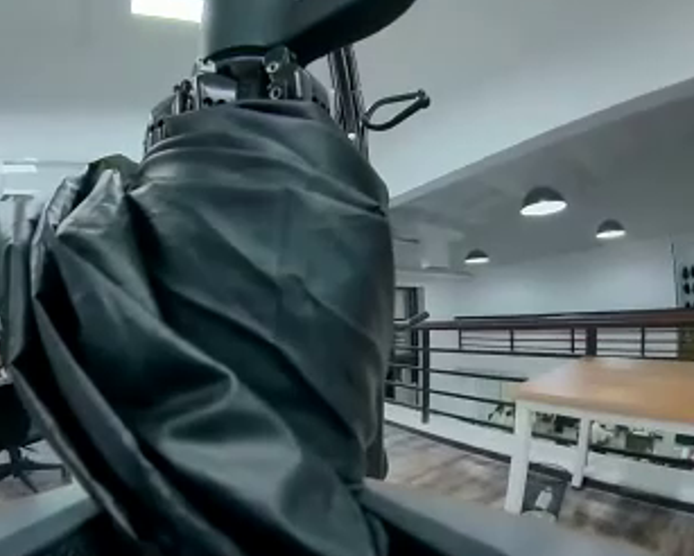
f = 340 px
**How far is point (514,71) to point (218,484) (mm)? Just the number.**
3037

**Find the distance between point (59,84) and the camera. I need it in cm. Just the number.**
198.2

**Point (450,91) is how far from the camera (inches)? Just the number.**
109.2

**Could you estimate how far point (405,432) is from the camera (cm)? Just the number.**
325.7

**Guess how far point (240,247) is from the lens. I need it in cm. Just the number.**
7.8

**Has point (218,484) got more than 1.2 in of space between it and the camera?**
Yes.

